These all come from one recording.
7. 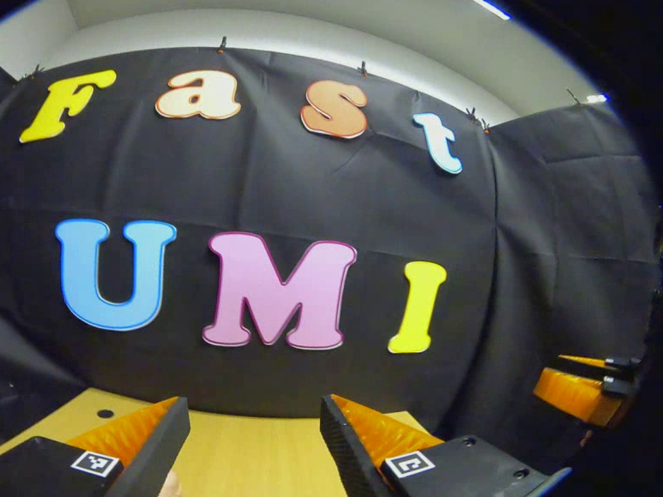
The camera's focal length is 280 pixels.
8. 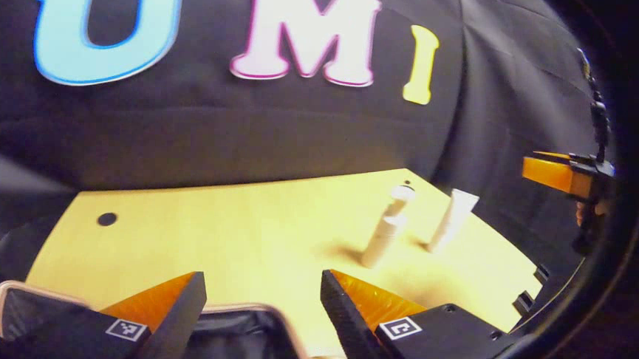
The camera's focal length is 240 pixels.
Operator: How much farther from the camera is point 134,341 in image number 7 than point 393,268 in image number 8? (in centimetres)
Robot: 12.7 centimetres
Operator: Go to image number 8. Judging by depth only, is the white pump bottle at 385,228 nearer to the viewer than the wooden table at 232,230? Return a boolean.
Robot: true
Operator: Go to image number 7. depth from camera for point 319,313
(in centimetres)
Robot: 64.2 centimetres
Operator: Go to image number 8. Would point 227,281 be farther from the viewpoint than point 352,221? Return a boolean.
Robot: false
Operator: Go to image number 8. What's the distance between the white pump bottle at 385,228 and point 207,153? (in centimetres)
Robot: 42.7 centimetres
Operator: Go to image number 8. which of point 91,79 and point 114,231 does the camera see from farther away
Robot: point 114,231
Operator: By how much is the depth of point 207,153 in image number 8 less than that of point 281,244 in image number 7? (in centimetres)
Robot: 11.4 centimetres
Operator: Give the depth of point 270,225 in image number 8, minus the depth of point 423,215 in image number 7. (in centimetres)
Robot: -24.2 centimetres
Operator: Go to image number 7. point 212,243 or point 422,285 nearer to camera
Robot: point 212,243
